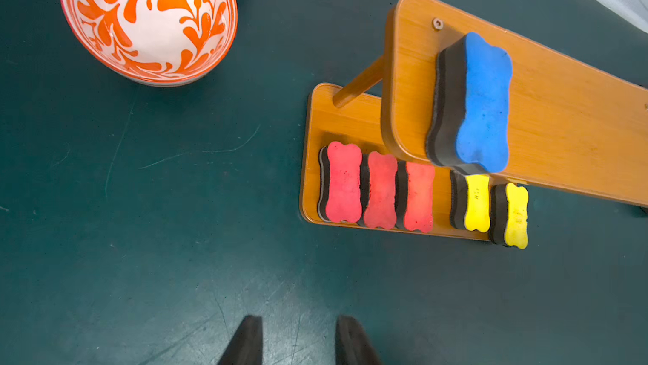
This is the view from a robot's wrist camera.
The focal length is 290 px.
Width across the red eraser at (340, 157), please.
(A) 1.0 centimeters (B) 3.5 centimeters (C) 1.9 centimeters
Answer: B
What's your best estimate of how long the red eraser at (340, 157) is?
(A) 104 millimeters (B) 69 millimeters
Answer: B
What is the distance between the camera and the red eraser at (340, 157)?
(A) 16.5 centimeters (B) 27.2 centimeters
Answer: B
